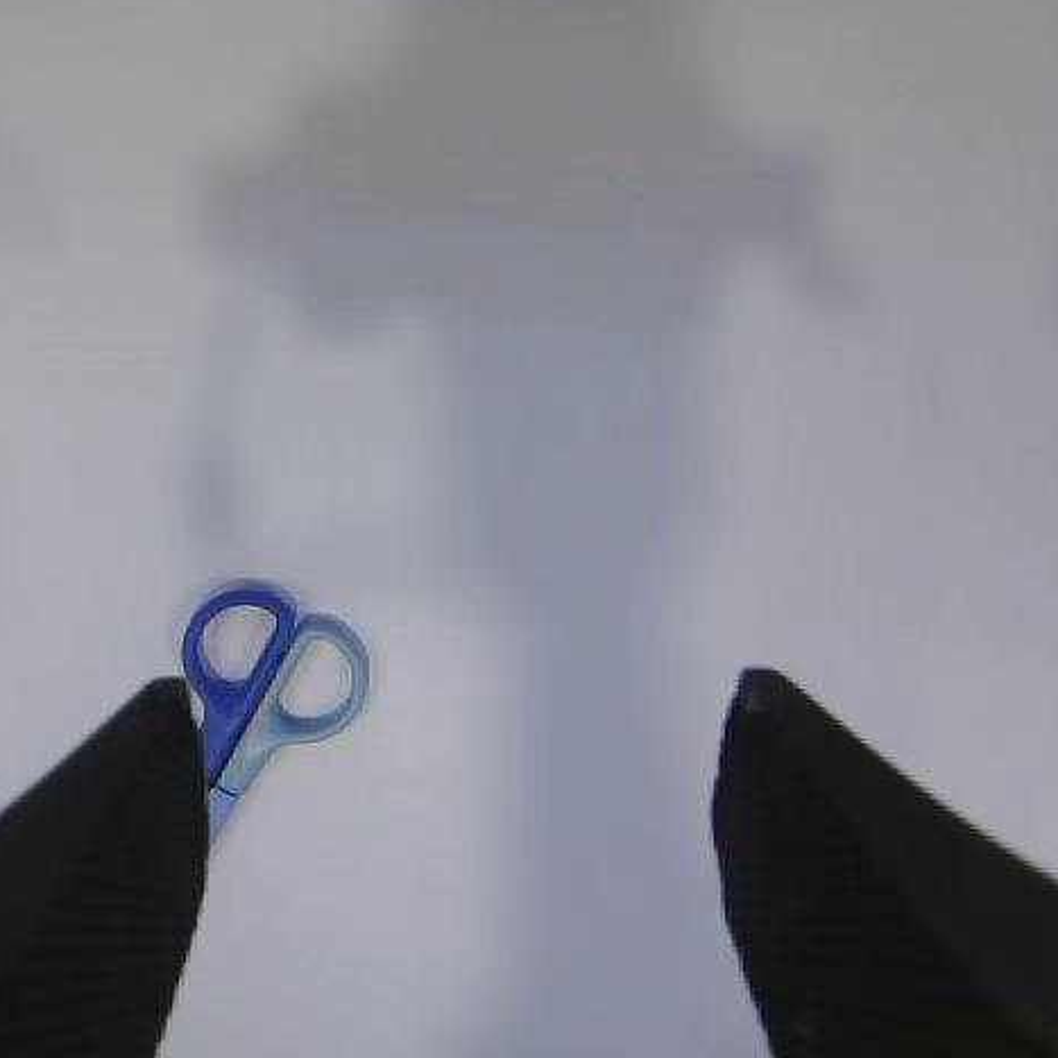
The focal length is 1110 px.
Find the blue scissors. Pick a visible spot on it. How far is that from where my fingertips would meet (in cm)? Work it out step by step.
Where the fingertips would meet: at (456, 704), depth ≈ 12.1 cm
Blue scissors: at (248, 723), depth ≈ 31.5 cm
Ahead = object depth - fingertip depth = 31.5 - 12.1 = 19.4 cm
Right of the fingertips ≈ -6.1 cm
Down from the fingertips ≈ 4.6 cm
Distance = √(ahead² + right² + down²) = √(19.4² + (-6.1)² + 4.6²) = 20.9 cm
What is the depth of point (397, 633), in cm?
31.9
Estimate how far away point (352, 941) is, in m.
0.32
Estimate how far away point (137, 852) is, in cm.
9.6
